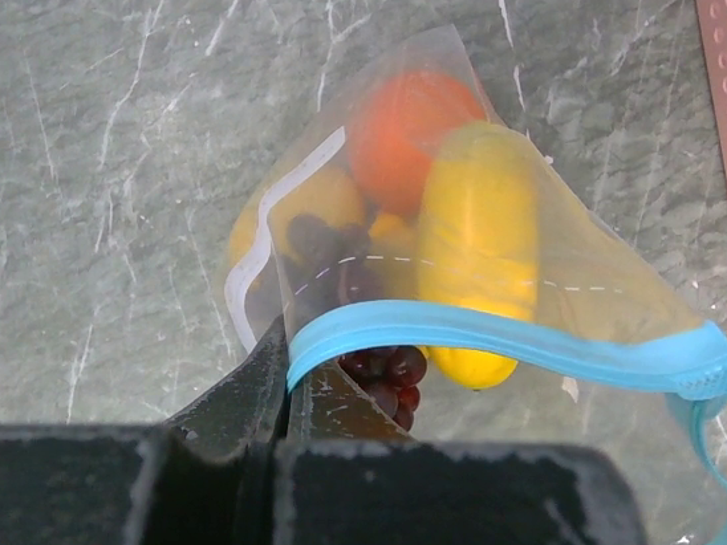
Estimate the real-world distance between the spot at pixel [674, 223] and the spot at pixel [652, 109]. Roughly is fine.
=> 73 mm
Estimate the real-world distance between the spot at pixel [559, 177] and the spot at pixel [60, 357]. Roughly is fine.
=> 347 mm
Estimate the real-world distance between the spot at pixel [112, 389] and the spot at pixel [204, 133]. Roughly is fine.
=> 182 mm
